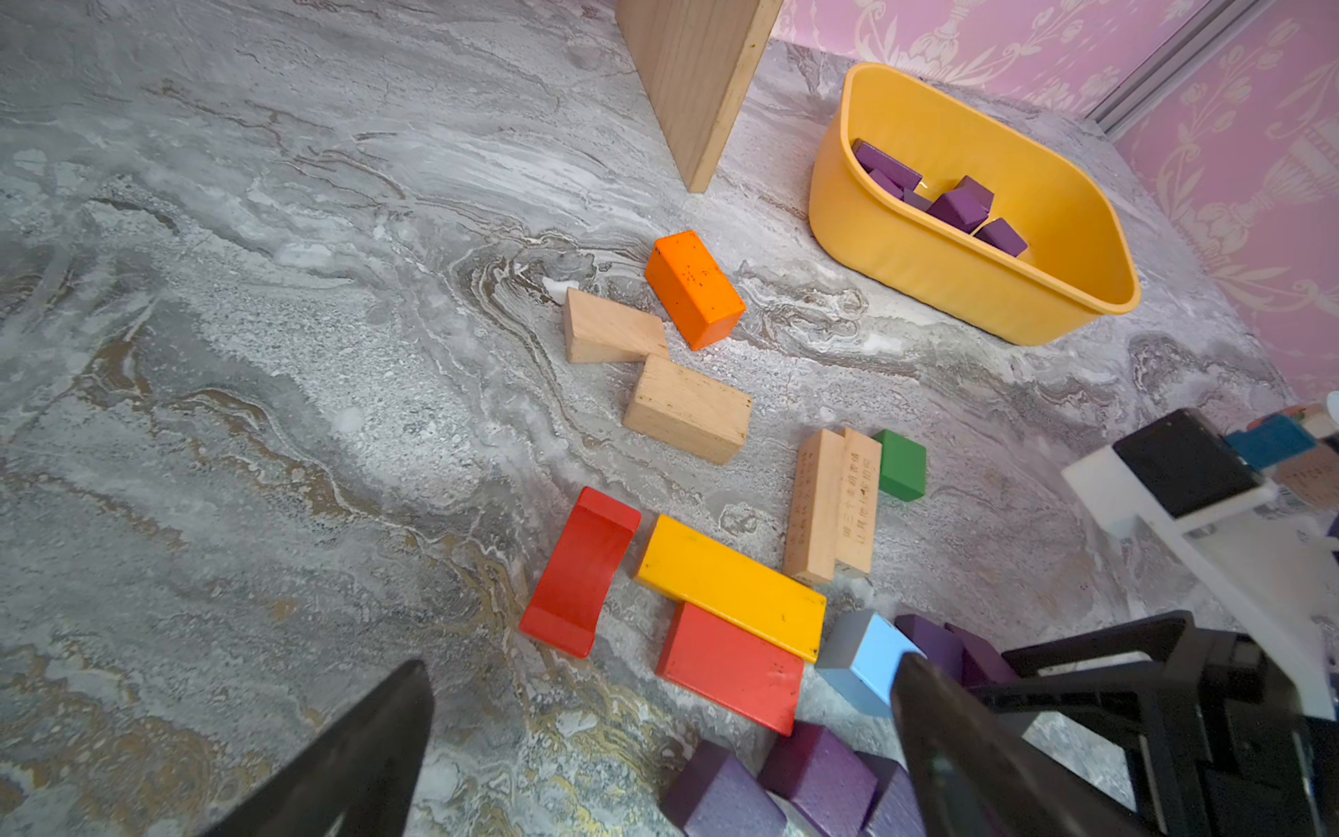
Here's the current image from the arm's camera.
Comparing how far the red arch block at pixel (560, 620) and the yellow storage bin are from the camera, the farther is the yellow storage bin.
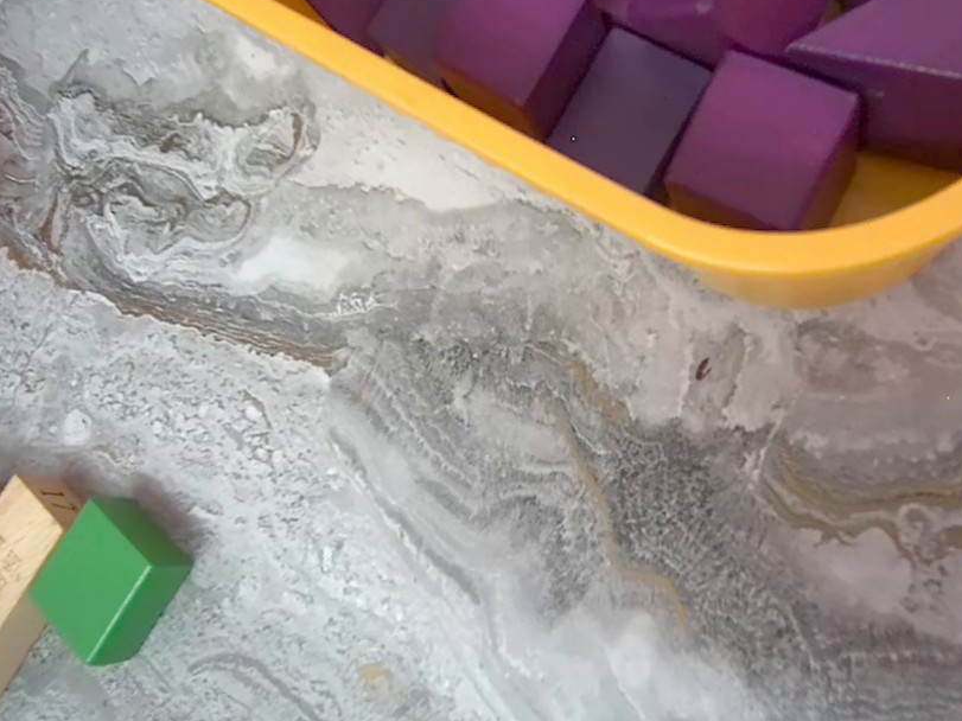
Comparing how far the purple brick at pixel (930, 50) and the green block are from the camera, the farther is the green block.
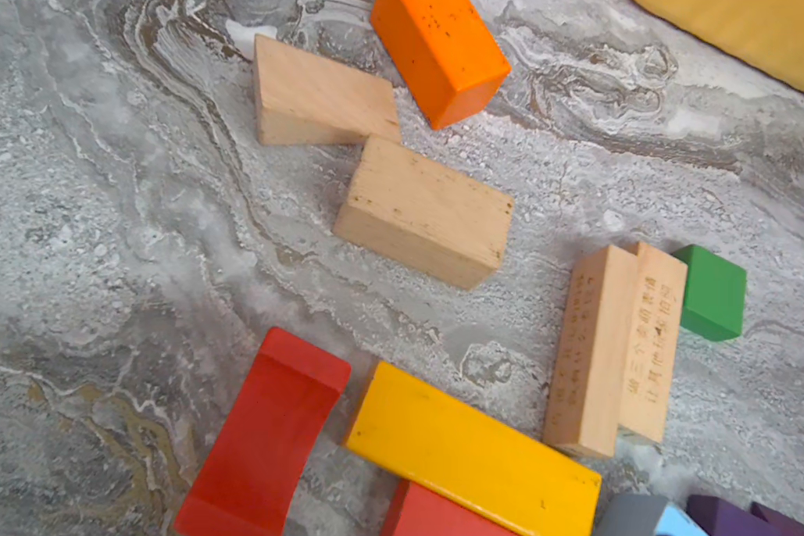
Comparing how far the yellow block at pixel (416, 432) and the red arch block at pixel (234, 513) are from the camera, the farther is the yellow block.
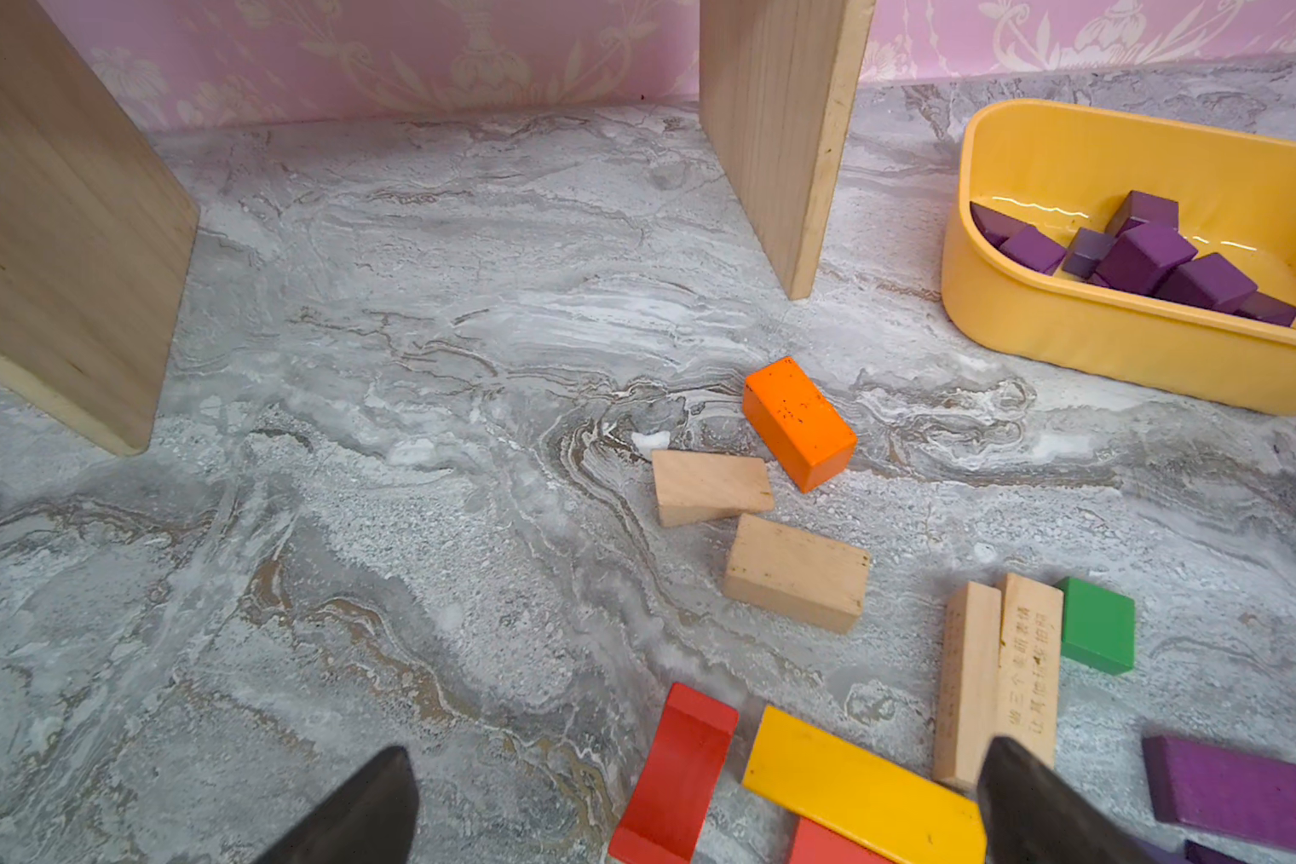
Comparing how far the red block at pixel (658, 832) and the green block at pixel (1101, 616) are from the camera, the farther is the green block.
